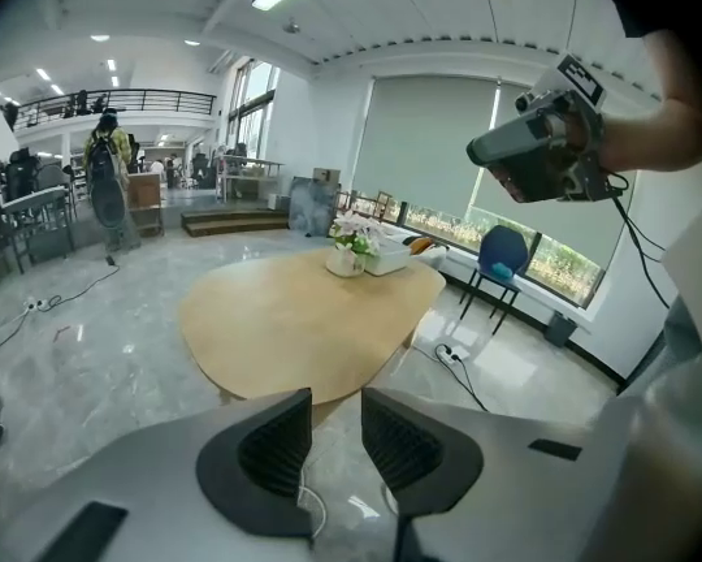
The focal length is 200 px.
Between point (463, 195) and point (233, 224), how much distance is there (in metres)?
2.899

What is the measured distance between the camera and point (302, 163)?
3176 millimetres

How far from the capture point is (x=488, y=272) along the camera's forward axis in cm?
142.7

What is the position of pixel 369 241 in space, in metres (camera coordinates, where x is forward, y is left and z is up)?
(0.558, -0.054, 0.113)

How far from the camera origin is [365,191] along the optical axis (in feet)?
9.304

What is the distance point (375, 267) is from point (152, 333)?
3.608 feet

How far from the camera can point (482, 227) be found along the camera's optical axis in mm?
2102

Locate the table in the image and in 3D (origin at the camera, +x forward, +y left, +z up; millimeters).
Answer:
(297, 325), at (371, 106, -88)

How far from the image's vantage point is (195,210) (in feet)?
7.499

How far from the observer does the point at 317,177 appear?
297.4 centimetres

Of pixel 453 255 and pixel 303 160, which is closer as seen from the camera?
pixel 453 255

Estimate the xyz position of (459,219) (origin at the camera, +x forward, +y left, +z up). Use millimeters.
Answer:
(2246, -1332, 768)

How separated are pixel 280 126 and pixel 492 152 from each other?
4.567 metres

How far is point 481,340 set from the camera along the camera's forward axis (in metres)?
1.316

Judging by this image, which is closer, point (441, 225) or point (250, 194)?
point (441, 225)

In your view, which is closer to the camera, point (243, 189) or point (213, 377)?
point (213, 377)

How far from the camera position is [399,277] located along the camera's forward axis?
735 millimetres

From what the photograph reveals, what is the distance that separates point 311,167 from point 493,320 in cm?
338.2
